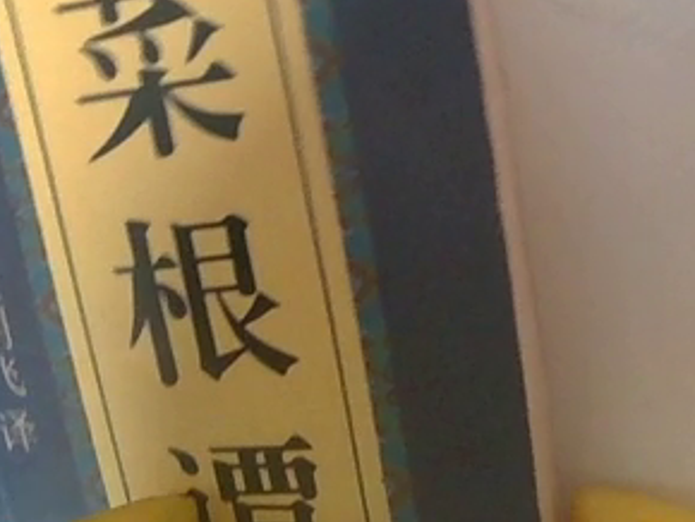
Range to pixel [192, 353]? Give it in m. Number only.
0.09
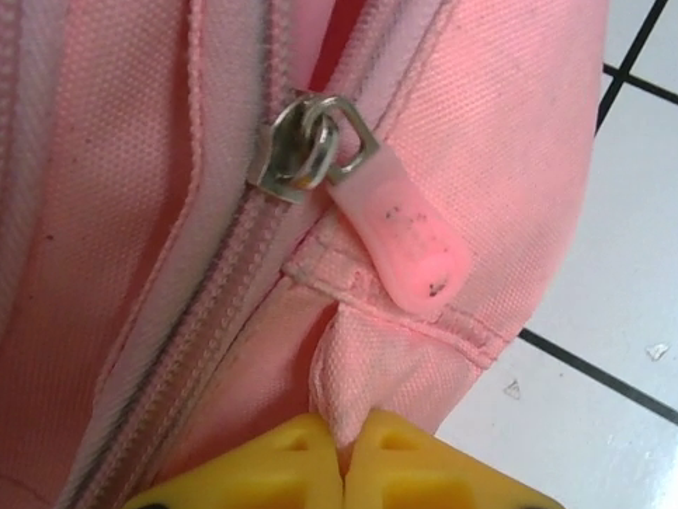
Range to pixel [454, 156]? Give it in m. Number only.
0.08
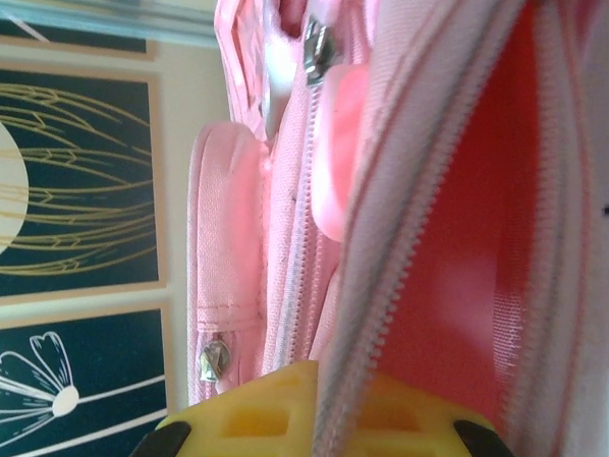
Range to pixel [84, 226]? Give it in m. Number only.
0.58
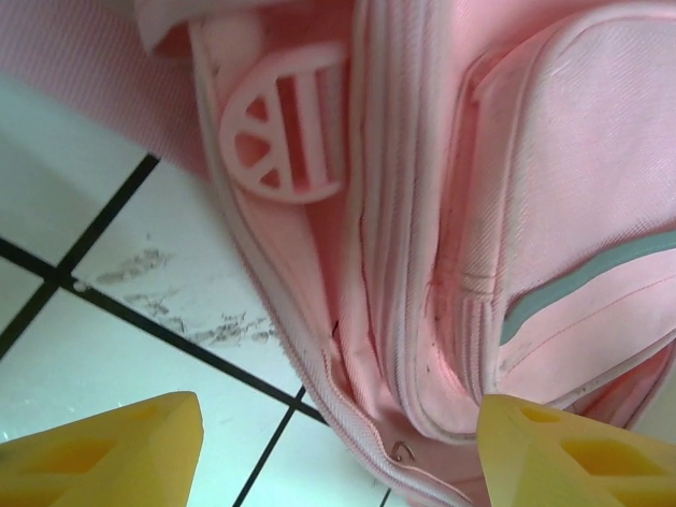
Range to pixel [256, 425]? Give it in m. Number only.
0.16
